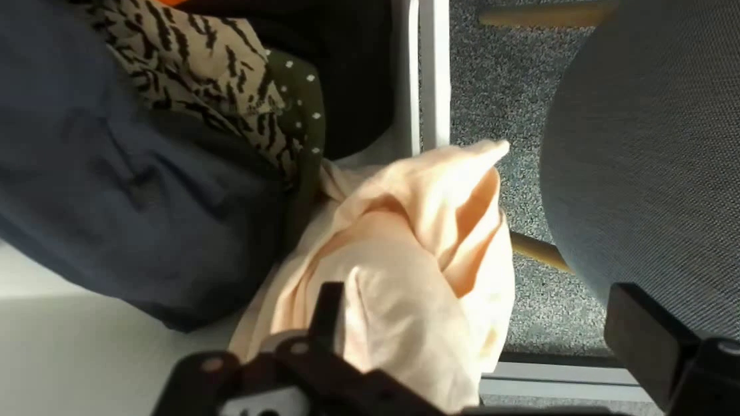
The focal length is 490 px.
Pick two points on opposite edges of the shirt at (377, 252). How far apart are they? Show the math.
Real size ≈ 11.3 cm
Edge pixels: (304, 234), (513, 286)
Apparent size = √((513 - 304)² + (286 - 234)²) = 215 px
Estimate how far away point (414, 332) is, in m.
0.177
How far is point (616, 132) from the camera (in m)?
0.403
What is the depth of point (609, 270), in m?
0.408
